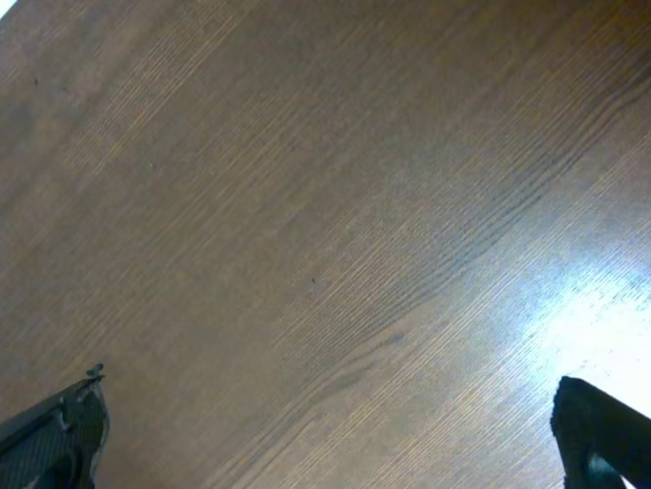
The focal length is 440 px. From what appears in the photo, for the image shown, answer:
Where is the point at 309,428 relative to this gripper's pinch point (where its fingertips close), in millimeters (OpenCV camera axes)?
(-12, 121, 277)

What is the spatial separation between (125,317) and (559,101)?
1.314ft

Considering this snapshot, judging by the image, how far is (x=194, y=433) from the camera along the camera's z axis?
0.375 m

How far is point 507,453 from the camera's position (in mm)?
370

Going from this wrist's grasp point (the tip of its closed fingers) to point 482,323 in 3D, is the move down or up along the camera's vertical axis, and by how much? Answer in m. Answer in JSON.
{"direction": "down", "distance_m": 0.031}

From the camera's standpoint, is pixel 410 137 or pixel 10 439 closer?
pixel 10 439

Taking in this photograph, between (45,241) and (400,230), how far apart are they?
30.1 cm

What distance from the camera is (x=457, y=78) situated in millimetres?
356

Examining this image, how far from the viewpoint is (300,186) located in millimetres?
363

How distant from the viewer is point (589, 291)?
36.1cm

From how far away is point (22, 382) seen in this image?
0.376 meters

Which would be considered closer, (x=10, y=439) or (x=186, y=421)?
(x=10, y=439)

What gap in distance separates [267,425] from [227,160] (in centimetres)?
22.5

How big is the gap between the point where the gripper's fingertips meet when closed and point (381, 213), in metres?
0.278

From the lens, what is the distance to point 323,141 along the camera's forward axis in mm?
361

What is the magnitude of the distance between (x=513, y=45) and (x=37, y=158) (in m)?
0.405

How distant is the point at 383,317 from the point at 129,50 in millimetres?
305

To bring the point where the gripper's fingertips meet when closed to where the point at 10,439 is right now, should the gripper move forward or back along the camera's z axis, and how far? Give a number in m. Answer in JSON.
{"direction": "back", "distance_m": 0.028}

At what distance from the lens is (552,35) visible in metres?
0.353

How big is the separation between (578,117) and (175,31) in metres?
0.336

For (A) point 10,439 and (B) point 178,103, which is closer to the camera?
(A) point 10,439

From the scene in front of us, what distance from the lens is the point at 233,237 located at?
0.366m

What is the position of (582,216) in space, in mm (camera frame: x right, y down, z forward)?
(209, -23, 359)

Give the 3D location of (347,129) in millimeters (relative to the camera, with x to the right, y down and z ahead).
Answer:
(18, -94, 360)

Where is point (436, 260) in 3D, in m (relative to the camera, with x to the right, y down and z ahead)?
(0.091, 0.013, 0.363)
